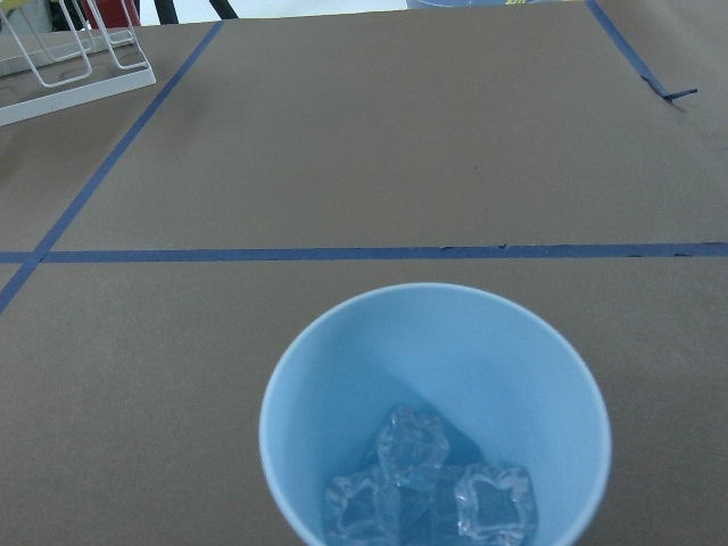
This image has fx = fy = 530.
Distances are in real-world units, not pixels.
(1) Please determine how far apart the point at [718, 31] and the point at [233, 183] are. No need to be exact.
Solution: 18 inches
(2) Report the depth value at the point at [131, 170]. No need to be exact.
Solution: 15 inches
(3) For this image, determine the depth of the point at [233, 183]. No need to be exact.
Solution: 14 inches
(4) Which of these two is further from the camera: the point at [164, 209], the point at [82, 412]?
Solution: the point at [164, 209]
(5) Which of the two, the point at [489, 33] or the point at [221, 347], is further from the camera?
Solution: the point at [489, 33]
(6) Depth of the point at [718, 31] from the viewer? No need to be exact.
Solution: 19 inches
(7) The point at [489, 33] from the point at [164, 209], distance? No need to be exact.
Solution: 14 inches
